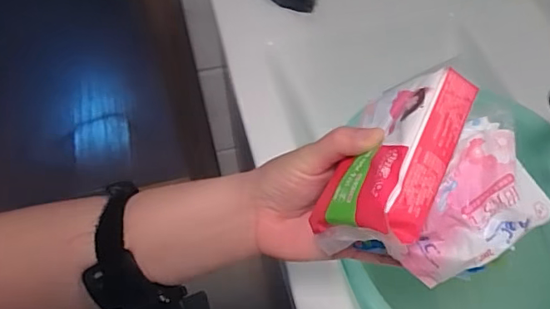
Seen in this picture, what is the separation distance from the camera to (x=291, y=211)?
333 mm

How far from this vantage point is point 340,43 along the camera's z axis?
733 millimetres

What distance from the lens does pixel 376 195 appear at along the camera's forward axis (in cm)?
24.1

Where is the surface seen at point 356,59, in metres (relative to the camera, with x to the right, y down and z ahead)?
(0.128, -0.148, 0.742)

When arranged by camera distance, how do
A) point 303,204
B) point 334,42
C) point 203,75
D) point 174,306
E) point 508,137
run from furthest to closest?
point 203,75 > point 334,42 > point 174,306 > point 303,204 > point 508,137

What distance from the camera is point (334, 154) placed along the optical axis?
0.987 feet

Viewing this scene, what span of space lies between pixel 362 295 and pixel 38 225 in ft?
1.068

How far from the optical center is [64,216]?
36.0cm

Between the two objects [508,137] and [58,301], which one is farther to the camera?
[58,301]

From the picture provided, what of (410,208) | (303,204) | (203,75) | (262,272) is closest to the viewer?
(410,208)

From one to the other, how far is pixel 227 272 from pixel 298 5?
0.906 meters

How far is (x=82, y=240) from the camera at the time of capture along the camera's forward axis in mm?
344

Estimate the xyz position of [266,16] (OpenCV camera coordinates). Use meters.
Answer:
(-0.011, -0.216, 0.757)

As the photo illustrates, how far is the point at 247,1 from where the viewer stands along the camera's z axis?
777 mm

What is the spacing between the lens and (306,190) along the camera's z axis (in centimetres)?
31.9

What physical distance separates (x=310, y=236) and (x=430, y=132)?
0.416 ft

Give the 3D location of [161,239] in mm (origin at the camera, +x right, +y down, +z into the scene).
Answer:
(-75, 57, 342)

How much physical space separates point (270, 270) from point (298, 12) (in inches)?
34.58

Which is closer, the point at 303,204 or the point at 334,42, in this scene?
the point at 303,204

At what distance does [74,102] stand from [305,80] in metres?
1.378

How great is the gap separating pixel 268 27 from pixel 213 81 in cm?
32.5

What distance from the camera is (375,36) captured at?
724mm

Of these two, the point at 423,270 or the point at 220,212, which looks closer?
the point at 423,270
